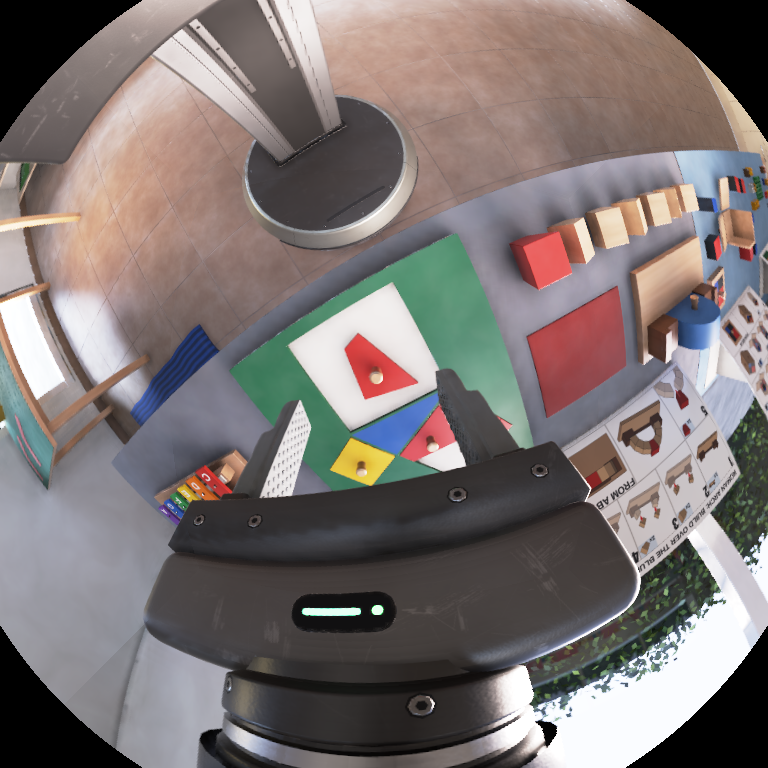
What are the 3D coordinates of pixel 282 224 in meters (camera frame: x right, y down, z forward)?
(-0.289, -0.455, 0.651)

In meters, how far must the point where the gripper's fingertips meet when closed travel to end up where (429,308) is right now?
0.173

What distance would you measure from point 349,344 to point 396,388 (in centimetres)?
7.7

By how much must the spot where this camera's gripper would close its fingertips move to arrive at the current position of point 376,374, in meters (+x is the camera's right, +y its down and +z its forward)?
(0.000, -0.020, 0.144)

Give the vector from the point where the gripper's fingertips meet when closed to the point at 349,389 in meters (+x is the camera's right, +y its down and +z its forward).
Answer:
(-0.034, -0.003, 0.180)

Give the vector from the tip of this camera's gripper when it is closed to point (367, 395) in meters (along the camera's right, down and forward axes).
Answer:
(-0.012, 0.005, 0.178)

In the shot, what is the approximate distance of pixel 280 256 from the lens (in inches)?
35.96

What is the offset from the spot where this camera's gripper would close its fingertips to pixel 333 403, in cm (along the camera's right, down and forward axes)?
(-5.6, 1.5, 18.7)

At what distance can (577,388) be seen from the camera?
0.358 metres

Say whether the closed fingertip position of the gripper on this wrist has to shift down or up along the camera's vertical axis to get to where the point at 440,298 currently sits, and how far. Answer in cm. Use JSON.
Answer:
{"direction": "up", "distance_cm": 10.2}

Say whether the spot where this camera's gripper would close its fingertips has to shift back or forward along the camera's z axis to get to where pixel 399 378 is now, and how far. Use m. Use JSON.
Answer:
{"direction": "forward", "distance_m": 0.170}

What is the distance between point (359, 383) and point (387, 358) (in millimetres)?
45

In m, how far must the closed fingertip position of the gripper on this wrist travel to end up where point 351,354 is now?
0.162

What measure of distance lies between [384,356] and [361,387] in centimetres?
4.7

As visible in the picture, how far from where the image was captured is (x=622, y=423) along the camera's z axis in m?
0.369

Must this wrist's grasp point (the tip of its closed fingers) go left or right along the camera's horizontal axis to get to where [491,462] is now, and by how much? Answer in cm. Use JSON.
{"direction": "right", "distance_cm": 3.4}

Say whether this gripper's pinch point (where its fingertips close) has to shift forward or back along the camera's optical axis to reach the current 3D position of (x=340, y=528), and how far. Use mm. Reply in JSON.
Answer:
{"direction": "back", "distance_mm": 98}

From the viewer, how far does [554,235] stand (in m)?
0.218

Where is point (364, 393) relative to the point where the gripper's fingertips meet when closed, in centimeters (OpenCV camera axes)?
(-1.6, 0.2, 17.6)

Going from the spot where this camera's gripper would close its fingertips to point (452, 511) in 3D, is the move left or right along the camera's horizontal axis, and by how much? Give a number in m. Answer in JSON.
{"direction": "right", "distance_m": 0.022}
